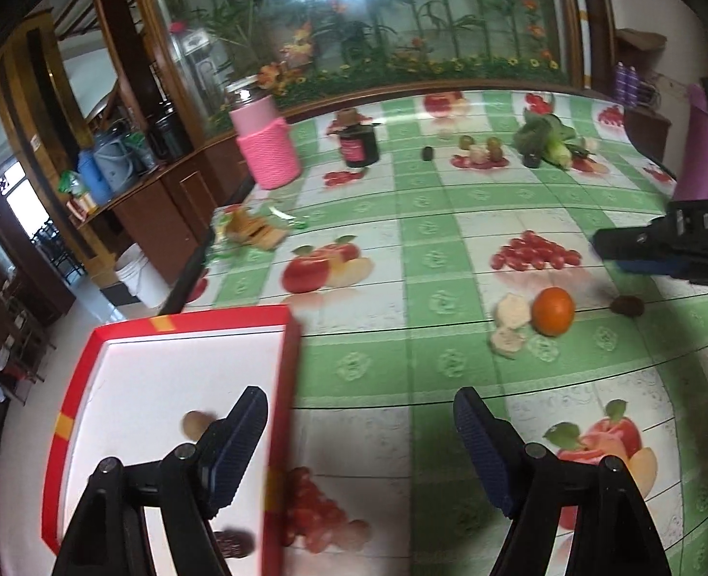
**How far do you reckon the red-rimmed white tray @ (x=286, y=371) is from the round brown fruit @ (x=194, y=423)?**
7.5 cm

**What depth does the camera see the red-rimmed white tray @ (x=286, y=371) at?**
18.7 cm

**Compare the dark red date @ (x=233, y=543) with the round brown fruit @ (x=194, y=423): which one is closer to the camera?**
the dark red date

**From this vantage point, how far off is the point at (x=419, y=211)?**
31.0 cm

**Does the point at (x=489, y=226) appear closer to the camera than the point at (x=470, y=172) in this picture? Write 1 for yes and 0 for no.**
1

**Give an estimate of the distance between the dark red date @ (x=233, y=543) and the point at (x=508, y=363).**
20.4 cm

